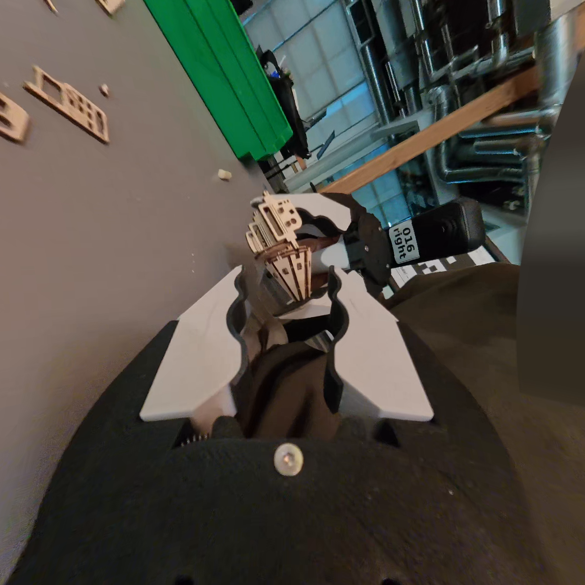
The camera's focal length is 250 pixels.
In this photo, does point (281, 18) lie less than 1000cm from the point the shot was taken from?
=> yes
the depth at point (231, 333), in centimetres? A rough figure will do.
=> 9cm
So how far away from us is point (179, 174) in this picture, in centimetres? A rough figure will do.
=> 22cm
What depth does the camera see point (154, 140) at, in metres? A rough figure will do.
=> 0.21m
